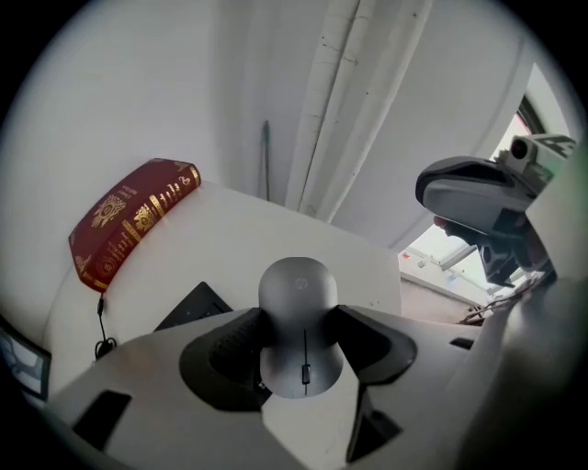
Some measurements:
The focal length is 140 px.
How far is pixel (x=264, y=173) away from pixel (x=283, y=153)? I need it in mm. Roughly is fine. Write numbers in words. One hundred ninety-eight millimetres.
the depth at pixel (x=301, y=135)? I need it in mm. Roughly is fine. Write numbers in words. Four hundred twenty millimetres.
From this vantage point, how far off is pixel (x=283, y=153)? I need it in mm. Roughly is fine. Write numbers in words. Six hundred seventy-three millimetres.
